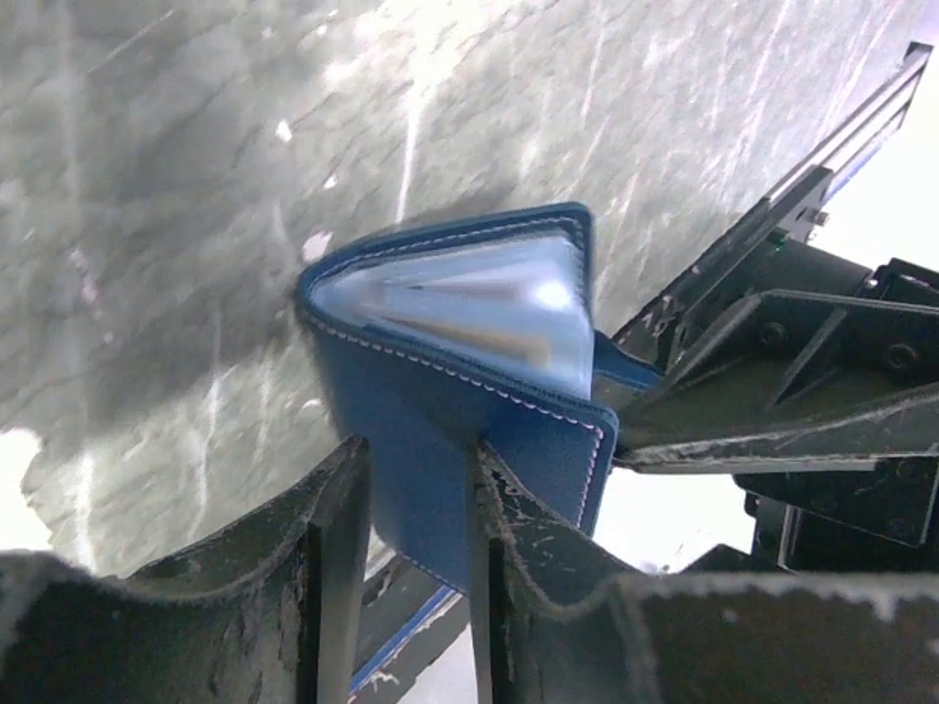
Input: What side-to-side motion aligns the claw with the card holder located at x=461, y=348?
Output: Right 1.0 cm
